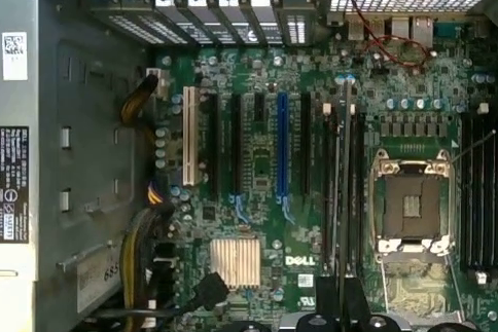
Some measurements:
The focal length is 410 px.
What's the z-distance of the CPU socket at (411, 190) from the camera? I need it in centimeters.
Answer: 36.5 cm
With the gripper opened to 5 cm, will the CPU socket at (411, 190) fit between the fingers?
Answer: Nope
